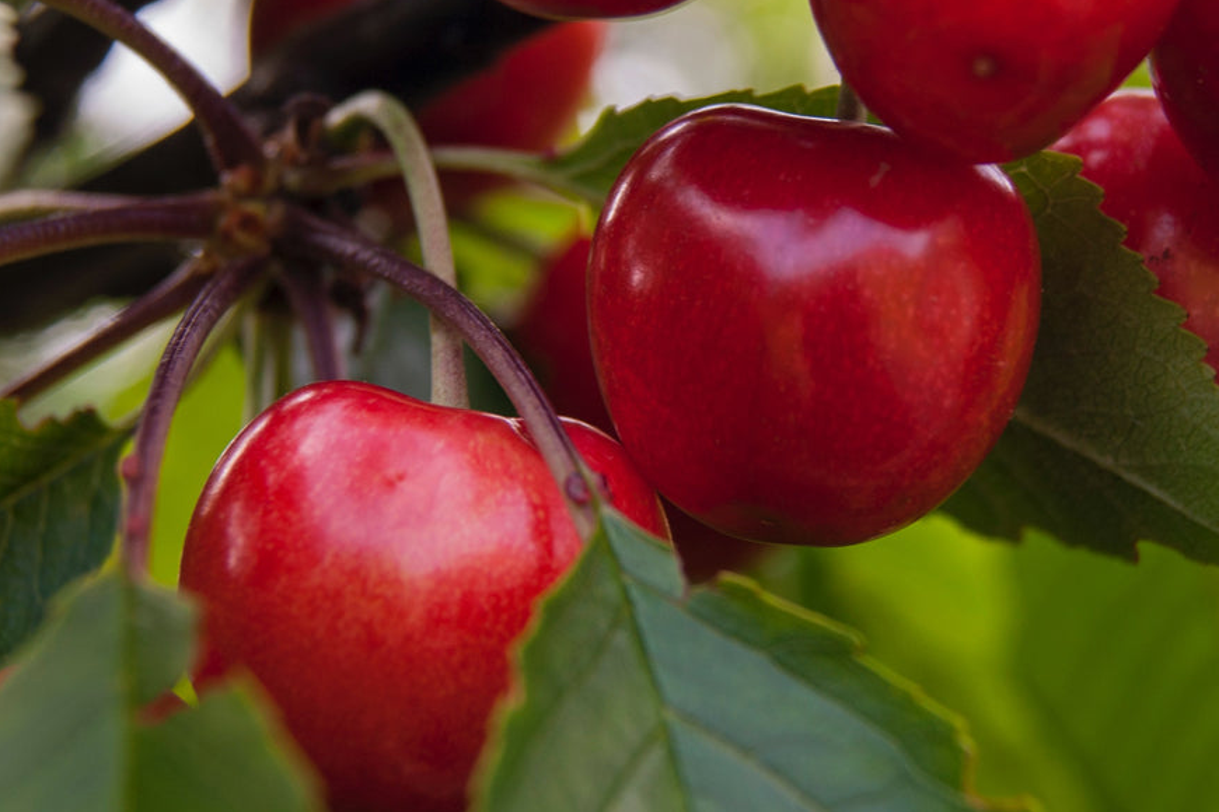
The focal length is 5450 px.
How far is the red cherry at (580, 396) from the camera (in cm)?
31.7
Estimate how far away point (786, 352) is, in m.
0.263
